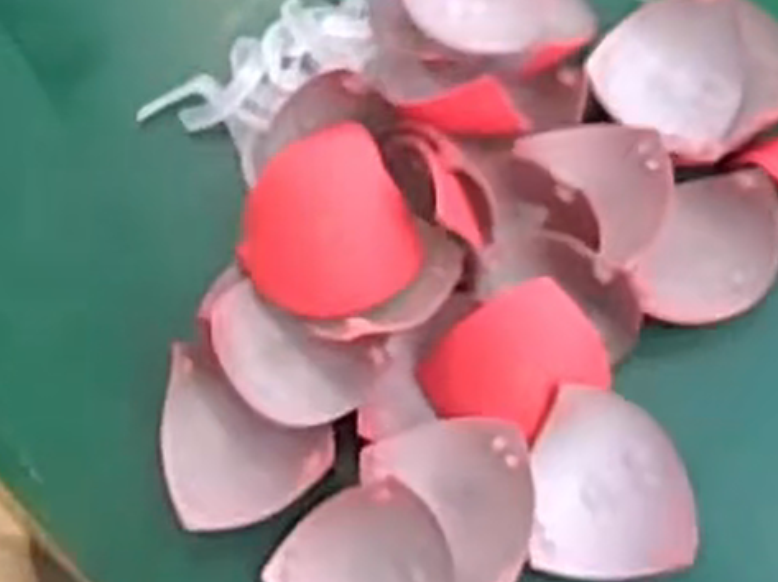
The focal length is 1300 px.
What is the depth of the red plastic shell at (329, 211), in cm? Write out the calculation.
Endpoints: (329, 125), (329, 324)
Real size: about 7.0 cm
Size in the image = 324 - 125 = 199 px
Distance = focal length * real size / size in the image = 1300 * 7.0 / 199 = 45.7 cm
